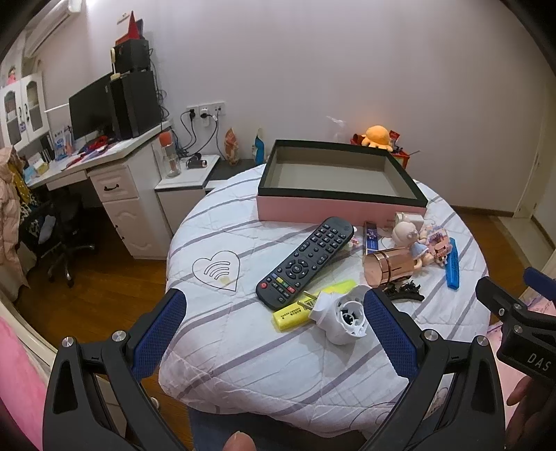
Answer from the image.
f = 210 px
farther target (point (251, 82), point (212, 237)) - Point (251, 82).
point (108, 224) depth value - 1.522m.
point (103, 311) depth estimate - 0.910m.
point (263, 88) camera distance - 1.043m.
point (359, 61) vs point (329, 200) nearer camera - Point (329, 200).
